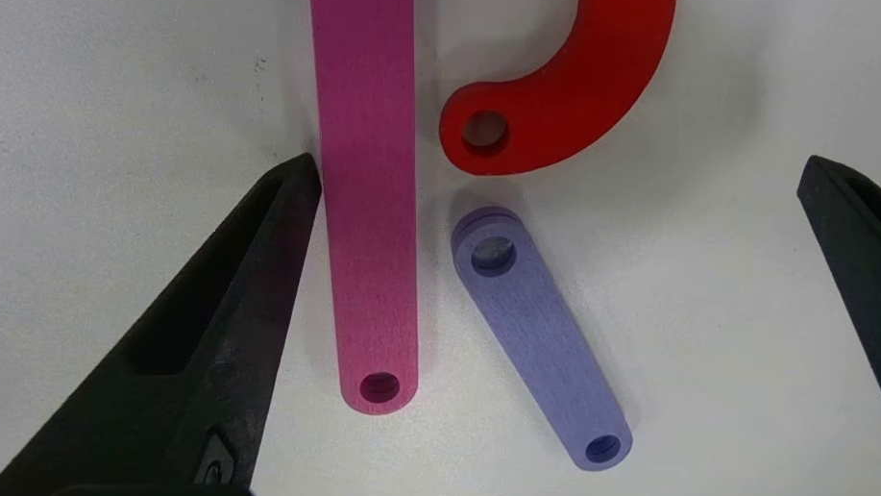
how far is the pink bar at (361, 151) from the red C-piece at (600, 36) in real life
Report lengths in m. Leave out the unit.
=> 0.05
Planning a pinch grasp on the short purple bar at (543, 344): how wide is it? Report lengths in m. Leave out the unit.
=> 0.02
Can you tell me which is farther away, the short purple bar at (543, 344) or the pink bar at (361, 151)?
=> short purple bar
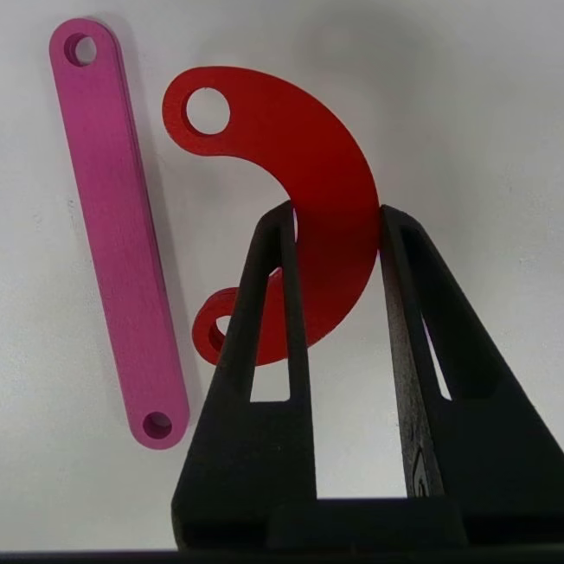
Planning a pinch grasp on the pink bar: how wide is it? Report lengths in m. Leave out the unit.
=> 0.02
